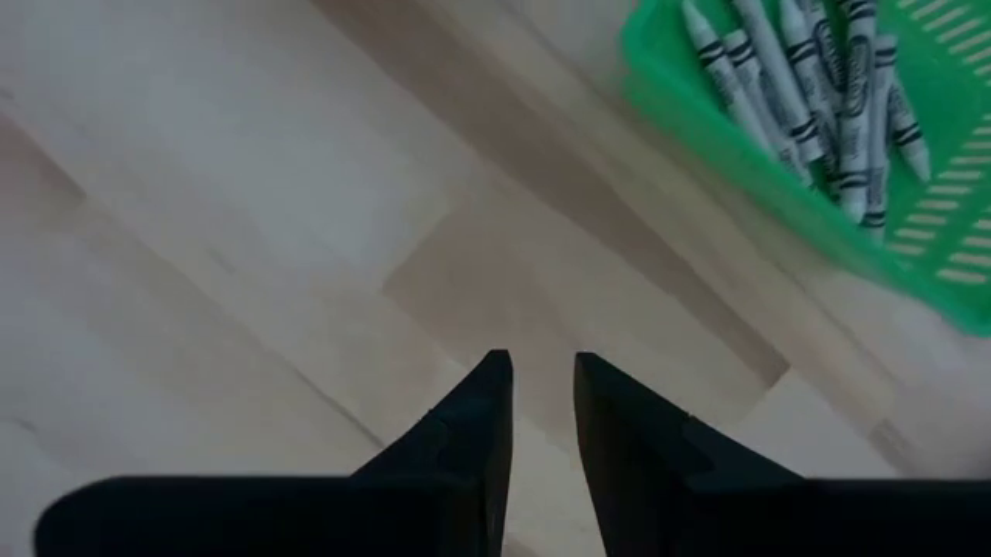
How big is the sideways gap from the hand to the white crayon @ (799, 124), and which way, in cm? Roughly 10.5 centimeters to the right for the white crayon @ (799, 124).
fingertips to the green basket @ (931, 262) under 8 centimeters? No.
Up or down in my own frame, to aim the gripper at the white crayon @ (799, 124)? To aim directly at the white crayon @ (799, 124), the end effector must shift, in its own frame, up.
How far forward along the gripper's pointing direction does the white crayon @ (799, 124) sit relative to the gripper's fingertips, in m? It's 0.106 meters.
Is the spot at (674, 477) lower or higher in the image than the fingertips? In the image, the spot at (674, 477) appears lower than the fingertips.
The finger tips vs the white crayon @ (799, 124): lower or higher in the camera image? In the camera image, the finger tips appear lower than the white crayon @ (799, 124).
